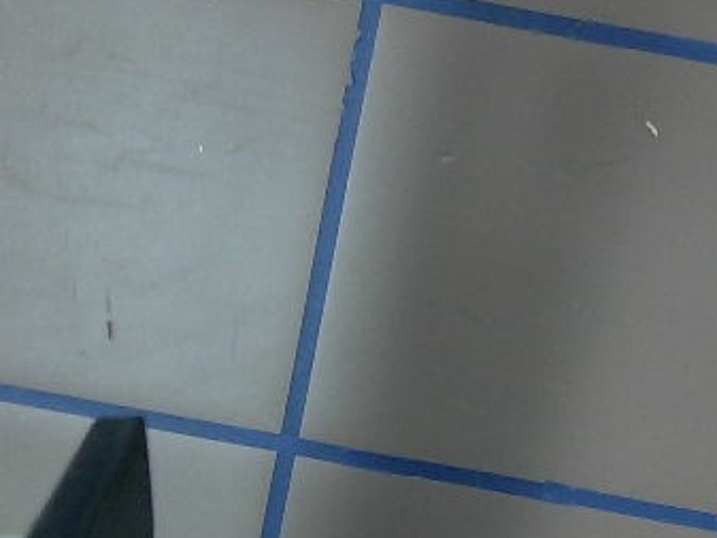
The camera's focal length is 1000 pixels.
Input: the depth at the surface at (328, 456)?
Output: 53.7cm
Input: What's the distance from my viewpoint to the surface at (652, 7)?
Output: 47.0cm
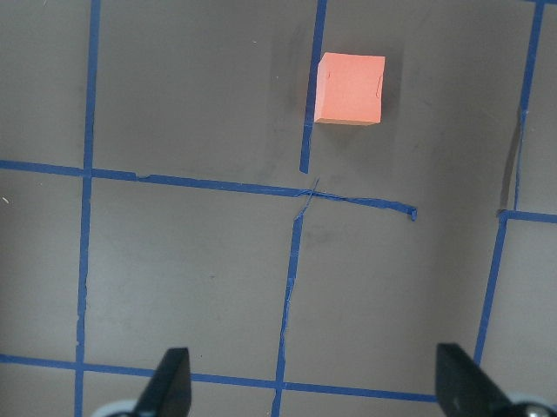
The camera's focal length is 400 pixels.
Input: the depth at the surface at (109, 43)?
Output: 44.0cm
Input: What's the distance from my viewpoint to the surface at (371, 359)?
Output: 49.2cm
